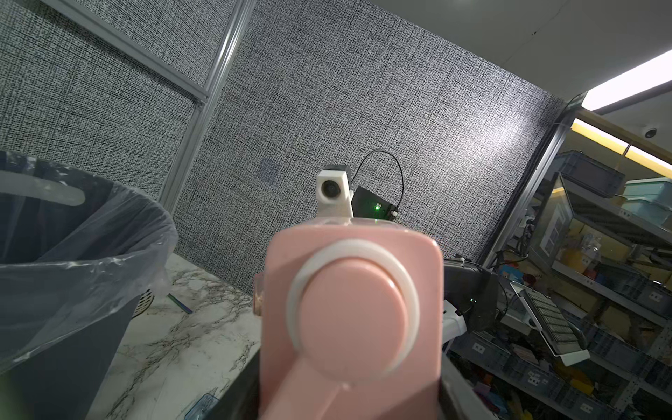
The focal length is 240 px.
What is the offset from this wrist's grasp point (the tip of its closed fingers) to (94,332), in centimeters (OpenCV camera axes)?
(-22.6, 5.0, 11.7)

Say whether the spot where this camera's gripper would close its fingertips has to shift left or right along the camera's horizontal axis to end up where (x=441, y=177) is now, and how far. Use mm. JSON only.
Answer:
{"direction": "right", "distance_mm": 296}

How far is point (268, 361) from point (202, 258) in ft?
2.798

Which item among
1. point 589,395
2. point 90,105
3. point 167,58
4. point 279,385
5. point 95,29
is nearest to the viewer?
point 279,385

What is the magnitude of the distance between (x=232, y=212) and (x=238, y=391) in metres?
0.785

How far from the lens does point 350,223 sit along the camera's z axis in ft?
0.241

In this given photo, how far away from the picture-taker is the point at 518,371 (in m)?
1.569

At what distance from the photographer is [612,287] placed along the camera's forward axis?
155.6 cm

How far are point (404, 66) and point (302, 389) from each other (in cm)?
80.1

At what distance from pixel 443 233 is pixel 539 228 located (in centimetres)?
23.1

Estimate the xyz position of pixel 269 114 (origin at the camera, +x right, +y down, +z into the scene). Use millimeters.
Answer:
(-233, -293, 740)

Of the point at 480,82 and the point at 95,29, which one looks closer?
the point at 95,29

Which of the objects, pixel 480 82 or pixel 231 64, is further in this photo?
pixel 231 64

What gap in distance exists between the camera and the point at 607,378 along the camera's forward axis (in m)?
1.603

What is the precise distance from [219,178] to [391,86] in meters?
0.606

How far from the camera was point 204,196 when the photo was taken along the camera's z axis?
2.531 ft

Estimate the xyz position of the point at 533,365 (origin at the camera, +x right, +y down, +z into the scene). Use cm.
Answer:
(125.8, 93.8, 155.1)

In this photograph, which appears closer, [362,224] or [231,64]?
[362,224]

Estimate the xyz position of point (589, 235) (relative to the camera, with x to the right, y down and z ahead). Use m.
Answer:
(1.645, 0.132, 1.567)

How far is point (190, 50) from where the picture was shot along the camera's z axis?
2.084ft

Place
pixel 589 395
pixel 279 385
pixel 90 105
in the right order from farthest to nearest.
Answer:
pixel 589 395 → pixel 90 105 → pixel 279 385

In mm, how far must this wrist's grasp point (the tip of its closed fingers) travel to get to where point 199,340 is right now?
534

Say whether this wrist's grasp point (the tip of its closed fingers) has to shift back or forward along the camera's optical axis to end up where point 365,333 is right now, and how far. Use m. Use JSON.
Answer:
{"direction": "back", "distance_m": 0.032}

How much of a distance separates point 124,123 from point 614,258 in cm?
287.0

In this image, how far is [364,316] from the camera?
0.210ft

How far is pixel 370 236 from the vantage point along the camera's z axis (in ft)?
0.229

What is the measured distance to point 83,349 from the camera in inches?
8.33
